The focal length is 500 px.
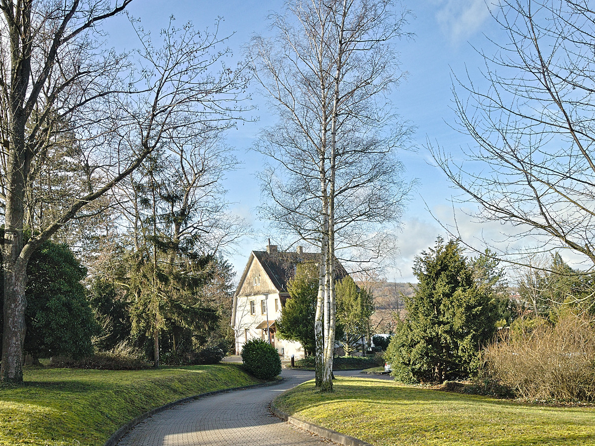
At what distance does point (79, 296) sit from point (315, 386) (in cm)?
826

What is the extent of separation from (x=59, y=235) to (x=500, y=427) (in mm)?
20438

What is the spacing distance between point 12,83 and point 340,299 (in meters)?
35.2

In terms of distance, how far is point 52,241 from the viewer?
16757 mm

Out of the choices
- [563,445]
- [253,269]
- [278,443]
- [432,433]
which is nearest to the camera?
[563,445]

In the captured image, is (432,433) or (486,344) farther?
(486,344)

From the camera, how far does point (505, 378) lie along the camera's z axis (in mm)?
15846

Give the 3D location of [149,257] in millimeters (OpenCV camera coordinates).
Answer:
(-8028, 1865, 27652)

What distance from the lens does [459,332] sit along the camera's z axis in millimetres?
19097

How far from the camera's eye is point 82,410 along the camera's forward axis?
1139cm

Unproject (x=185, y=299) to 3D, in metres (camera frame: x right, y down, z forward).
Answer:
(-6.28, 4.32, 28.60)

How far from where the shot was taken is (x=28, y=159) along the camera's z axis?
1435 centimetres

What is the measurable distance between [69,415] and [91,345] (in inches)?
233

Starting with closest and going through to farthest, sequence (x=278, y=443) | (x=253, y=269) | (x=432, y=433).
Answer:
(x=432, y=433) < (x=278, y=443) < (x=253, y=269)

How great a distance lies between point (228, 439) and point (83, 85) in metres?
10.3

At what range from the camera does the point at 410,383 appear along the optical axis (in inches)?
817

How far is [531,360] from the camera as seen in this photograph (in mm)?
14727

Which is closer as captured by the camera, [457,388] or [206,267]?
[457,388]

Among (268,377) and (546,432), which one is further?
(268,377)

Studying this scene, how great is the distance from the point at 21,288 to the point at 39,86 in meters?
5.69

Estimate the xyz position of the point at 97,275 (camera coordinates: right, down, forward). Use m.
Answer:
(-11.35, 2.98, 29.14)

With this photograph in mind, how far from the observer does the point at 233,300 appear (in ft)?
186

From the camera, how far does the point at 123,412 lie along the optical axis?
43.8 ft
